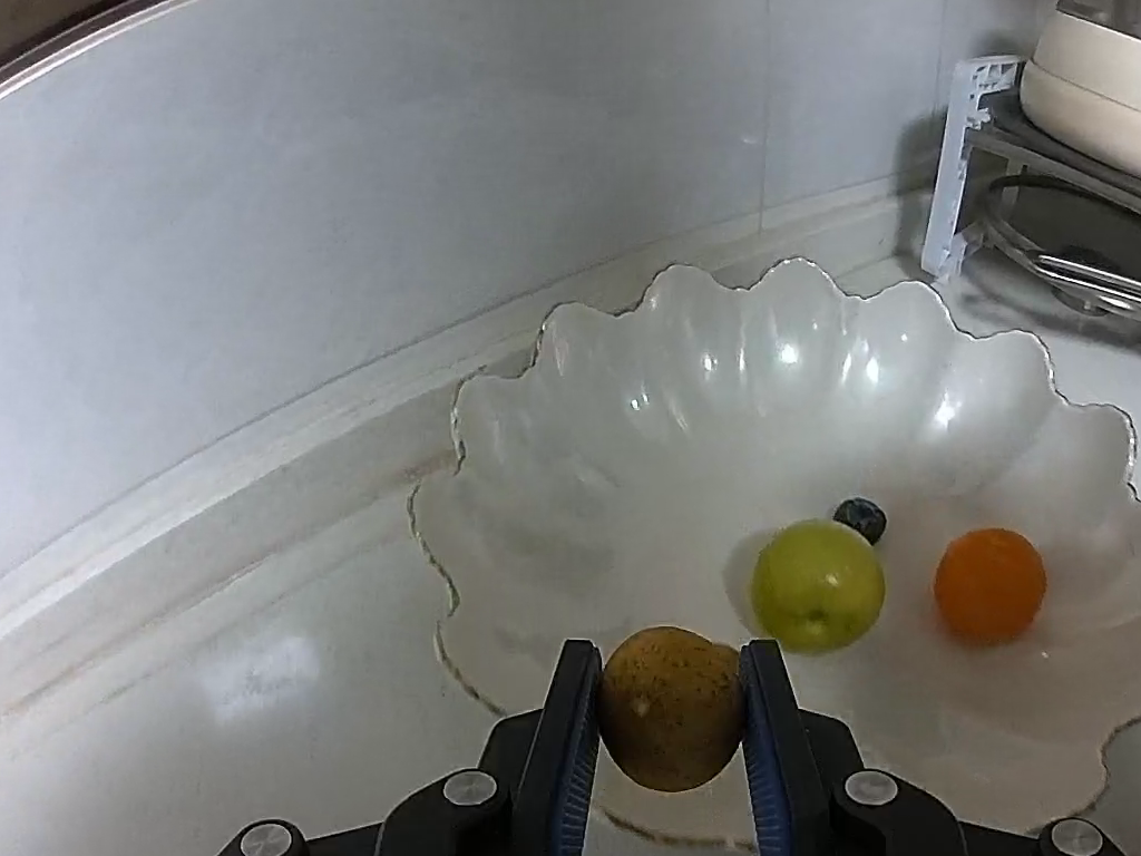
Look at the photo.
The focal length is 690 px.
<question>Suppose a tracker confused the two and placed the green apple at x=816, y=581 at the orange at x=988, y=585's location. In the image, is its error toward the right or left?</question>
<answer>right</answer>
<question>If a tape measure were stretched from the green apple at x=816, y=581 to the orange at x=988, y=585, which way would it unroll in the image, right or left?</question>
<answer>right</answer>
